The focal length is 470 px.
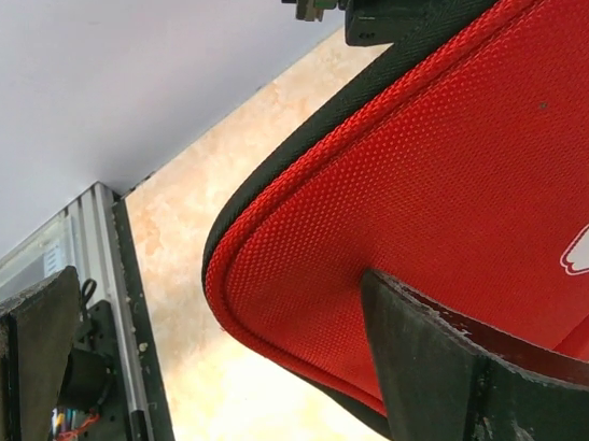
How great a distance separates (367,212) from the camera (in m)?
0.126

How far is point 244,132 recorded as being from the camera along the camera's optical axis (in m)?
0.583

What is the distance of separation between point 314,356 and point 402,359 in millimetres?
39

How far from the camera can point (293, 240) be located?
12.3 cm

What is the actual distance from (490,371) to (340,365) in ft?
0.264

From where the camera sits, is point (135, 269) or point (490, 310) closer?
point (490, 310)

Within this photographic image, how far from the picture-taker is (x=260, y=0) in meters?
0.579

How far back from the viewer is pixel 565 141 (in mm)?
134

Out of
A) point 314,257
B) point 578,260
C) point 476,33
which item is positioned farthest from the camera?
point 578,260

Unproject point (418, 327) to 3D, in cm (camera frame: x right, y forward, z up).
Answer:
(2.7, 10.9, -2.4)

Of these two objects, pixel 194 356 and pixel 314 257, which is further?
pixel 194 356

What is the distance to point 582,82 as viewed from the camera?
0.394 feet

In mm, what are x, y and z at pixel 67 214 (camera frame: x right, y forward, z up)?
(-355, 687, 9)

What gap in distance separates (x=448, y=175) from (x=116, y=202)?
630mm

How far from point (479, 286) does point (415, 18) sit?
92 mm

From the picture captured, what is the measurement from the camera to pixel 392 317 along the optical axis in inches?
4.91

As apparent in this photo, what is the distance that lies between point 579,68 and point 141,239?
0.546m

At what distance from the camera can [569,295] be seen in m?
0.193

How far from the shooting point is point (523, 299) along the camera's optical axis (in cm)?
18.3

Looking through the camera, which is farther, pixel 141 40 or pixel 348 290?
pixel 141 40

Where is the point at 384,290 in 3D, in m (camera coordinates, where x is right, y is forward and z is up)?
(0.024, 0.130, -0.019)

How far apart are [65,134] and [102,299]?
0.235m

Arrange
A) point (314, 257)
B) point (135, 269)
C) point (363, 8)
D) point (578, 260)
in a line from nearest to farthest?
point (314, 257) → point (363, 8) → point (578, 260) → point (135, 269)
